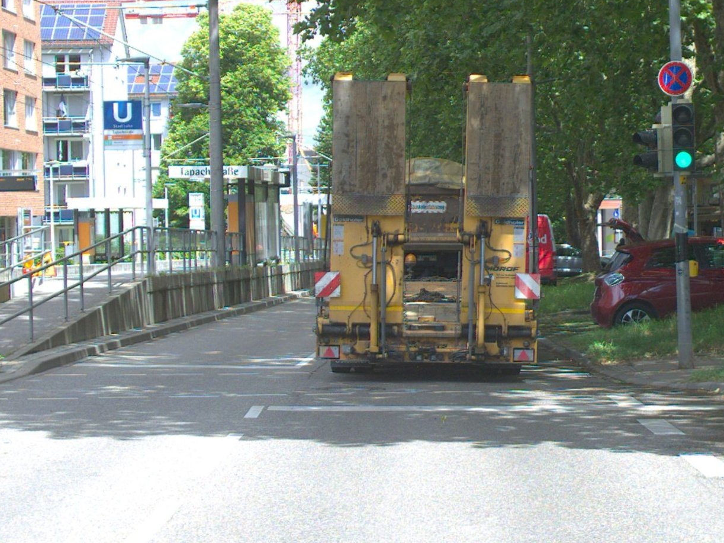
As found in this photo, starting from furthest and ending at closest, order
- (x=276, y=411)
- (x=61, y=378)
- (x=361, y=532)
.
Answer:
(x=61, y=378), (x=276, y=411), (x=361, y=532)

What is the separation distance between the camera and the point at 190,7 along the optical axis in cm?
4744

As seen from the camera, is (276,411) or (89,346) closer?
(276,411)

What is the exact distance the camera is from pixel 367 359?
22.9 m

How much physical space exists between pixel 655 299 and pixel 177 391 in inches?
444

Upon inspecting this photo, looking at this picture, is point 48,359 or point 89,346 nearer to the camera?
point 48,359

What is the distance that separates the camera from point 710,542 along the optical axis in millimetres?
10484

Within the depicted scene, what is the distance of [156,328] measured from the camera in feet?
113

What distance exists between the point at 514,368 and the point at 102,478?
10.1m

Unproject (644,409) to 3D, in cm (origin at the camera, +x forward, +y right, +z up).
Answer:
(1917, 268, -130)

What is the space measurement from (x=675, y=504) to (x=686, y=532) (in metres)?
1.19

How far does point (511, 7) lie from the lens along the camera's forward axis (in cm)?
2761

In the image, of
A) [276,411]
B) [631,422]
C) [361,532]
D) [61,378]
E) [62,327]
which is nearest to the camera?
[361,532]

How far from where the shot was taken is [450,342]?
900 inches

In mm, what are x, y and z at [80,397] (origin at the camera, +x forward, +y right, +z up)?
(20727, -2853, -1272)

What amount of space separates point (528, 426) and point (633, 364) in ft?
29.3

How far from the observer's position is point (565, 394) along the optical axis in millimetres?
21371

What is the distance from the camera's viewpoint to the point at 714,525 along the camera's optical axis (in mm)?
11198

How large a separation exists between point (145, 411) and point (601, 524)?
27.4 feet

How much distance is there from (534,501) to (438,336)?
10514mm

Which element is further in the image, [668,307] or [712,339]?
[668,307]

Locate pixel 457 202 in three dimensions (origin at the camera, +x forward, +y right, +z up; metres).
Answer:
(33.70, 1.59, 1.14)

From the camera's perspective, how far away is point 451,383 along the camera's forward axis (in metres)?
23.2
